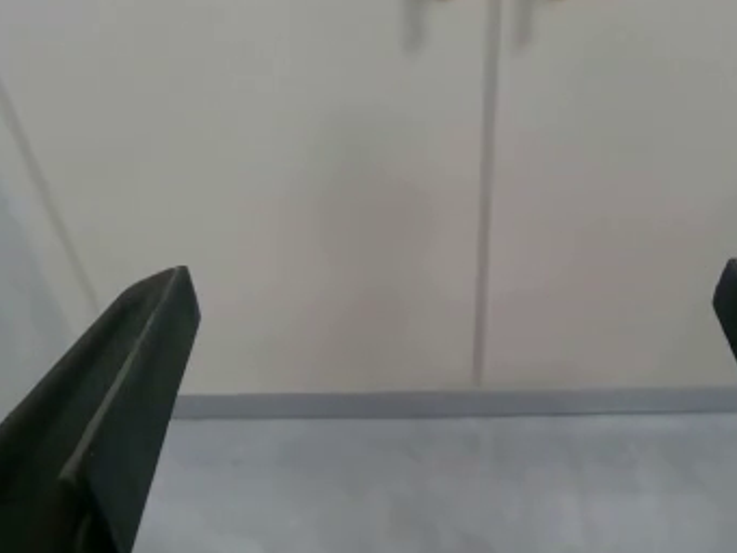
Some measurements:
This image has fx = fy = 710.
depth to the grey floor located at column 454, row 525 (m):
0.805
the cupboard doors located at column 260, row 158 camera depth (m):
0.627
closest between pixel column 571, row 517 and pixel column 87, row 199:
pixel column 87, row 199
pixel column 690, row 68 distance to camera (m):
0.552
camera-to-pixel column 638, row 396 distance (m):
0.888
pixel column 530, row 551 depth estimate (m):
0.771
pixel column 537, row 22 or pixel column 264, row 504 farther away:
pixel column 264, row 504
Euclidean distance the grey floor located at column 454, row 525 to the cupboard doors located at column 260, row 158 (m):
0.476
